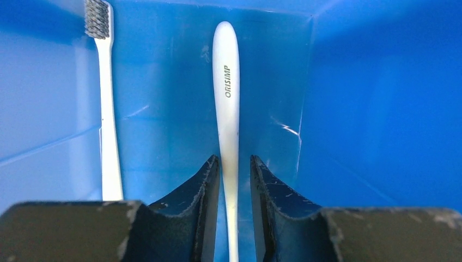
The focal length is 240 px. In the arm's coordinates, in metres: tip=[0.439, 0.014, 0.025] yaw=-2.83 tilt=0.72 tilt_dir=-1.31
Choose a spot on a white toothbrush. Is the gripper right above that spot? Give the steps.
White toothbrush: pixel (225, 50)
Going straight down, the gripper lands at: (234, 161)
Gap right in the picture ≈ -0.007 m
Gap up in the picture ≈ 0.066 m
Picture right, in the arm's axes = (cos(yaw), sin(yaw)) = (cos(-2.83), sin(-2.83)) = (-0.952, -0.307)
Picture up, in the arm's axes = (-sin(yaw), cos(yaw)) = (0.307, -0.952)
Move = gap right × picture right + gap up × picture up = -0.007 × (-0.952, -0.307) + 0.066 × (0.307, -0.952) = (0.027, -0.061) m
New position = tip + move = (0.439, 0.014) + (0.027, -0.061) = (0.466, -0.047) m
Length of the move = √(0.027² + (-0.061)²) = 0.067 m
Lined up (within 0.02 m)? 0.067 ≥ 0.02, so no
